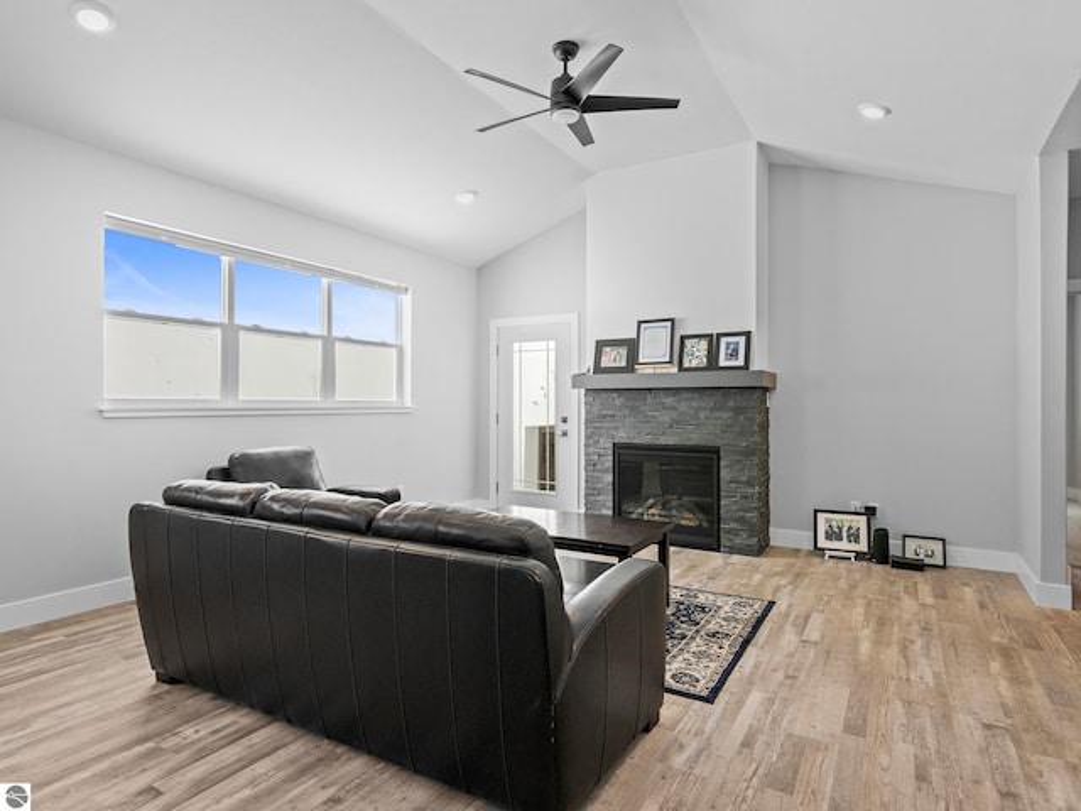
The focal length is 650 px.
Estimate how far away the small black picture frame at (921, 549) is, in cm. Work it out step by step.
Edge pixels: (901, 549), (946, 552)
Real size ≈ 31.6 cm
Size in the image = √((946 - 901)² + (552 - 549)²) = 45 px
Depth = focal length × real size / size in the image = 650 × 31.6 / 45 = 456.4 cm
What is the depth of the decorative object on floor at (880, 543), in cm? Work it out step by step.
Edge pixels: (880, 527), (880, 564)
Real size ≈ 26.2 cm
Size in the image = 564 - 527 = 37 px
Depth = focal length × real size / size in the image = 650 × 26.2 / 37 = 460.3 cm
